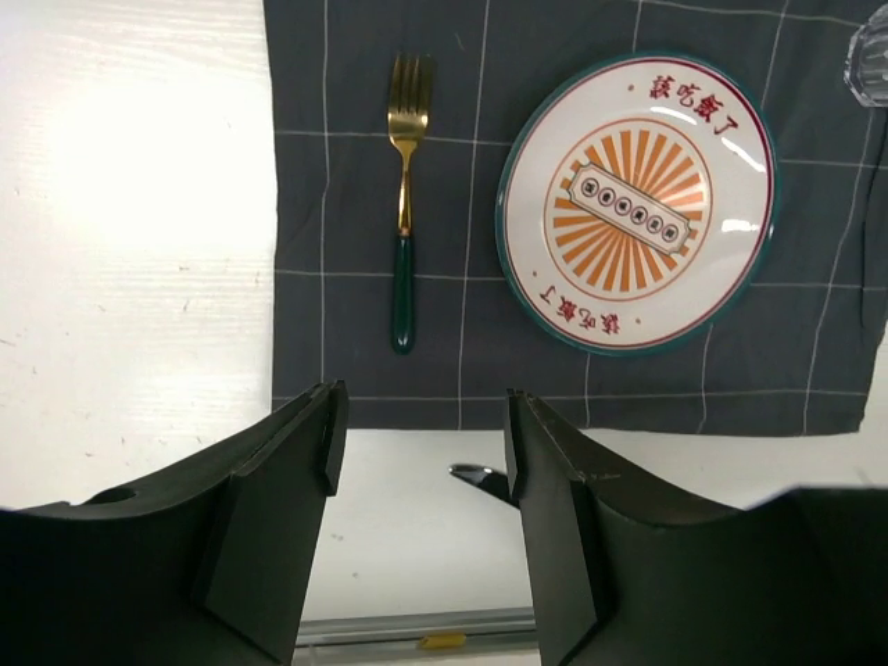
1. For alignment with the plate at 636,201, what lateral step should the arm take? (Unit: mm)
137 right
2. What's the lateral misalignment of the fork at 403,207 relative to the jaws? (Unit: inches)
1 left
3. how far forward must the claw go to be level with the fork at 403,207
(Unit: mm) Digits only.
209
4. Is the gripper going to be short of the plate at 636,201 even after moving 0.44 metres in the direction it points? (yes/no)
no
